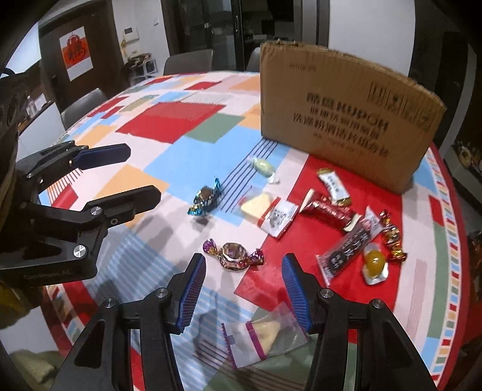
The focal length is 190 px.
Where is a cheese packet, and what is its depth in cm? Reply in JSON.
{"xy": [268, 212], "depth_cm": 18.7}
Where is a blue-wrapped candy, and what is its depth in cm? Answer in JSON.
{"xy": [206, 197], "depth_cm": 19.3}
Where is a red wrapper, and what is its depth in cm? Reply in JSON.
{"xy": [327, 208], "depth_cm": 17.6}
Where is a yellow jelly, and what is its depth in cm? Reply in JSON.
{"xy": [375, 262], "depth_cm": 13.9}
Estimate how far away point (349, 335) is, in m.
0.114
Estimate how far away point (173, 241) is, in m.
0.183
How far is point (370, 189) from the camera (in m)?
0.209
